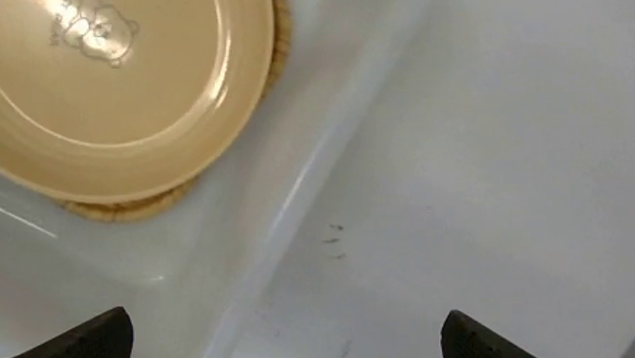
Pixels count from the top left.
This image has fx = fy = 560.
Is the woven plate seen at x=117, y=209 rightward of where the gripper currently is? Return a boolean. false
how much further does the gripper need to advance to be level with the woven plate seen at x=117, y=209 0.163 m
